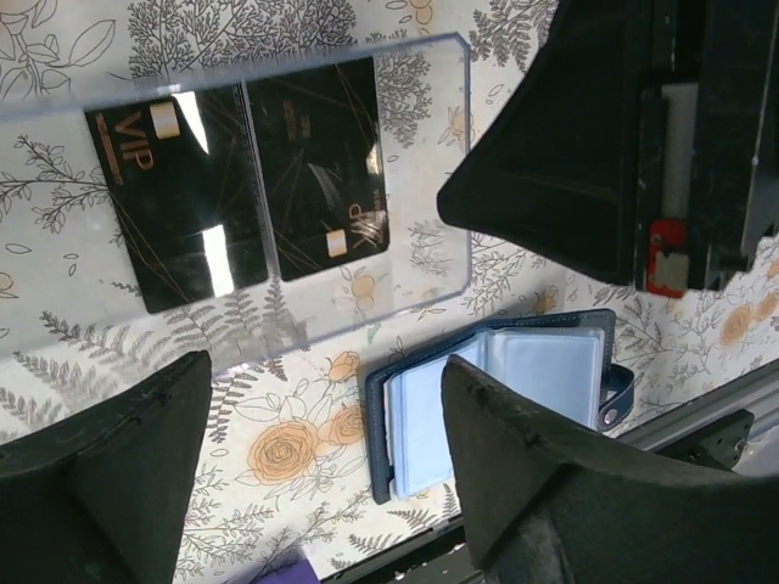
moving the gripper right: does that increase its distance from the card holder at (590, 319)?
no
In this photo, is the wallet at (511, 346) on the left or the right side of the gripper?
right
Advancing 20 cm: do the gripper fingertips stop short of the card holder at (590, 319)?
no
